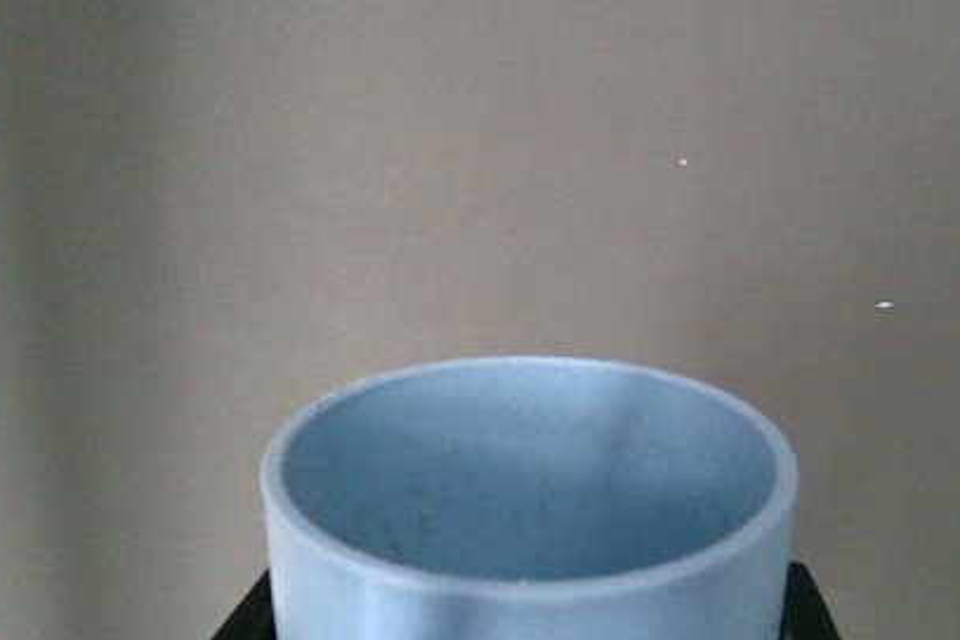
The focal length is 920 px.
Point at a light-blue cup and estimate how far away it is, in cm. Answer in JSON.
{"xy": [529, 553], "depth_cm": 17.9}
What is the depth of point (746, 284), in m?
0.56
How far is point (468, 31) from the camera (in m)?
0.49
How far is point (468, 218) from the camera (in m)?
0.54
